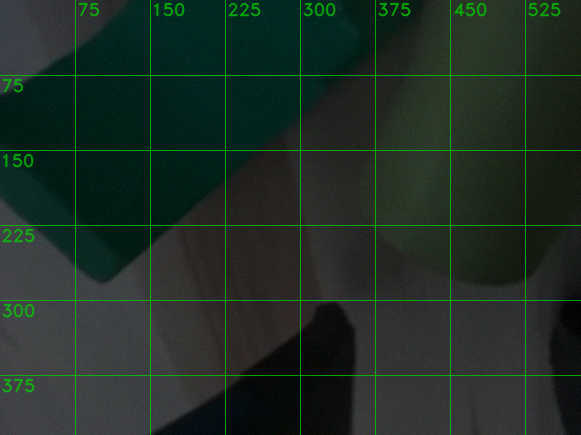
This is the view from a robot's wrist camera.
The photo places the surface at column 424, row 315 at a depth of 10.4 cm.
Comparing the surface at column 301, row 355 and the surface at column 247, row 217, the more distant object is the surface at column 247, row 217.
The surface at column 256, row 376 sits 7.6 cm from the camera.
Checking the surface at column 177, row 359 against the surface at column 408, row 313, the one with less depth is the surface at column 408, row 313.
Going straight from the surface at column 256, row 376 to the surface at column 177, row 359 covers 6.4 cm.
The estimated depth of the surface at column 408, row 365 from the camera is 11.2 cm.
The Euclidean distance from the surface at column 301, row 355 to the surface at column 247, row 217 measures 3.2 cm.
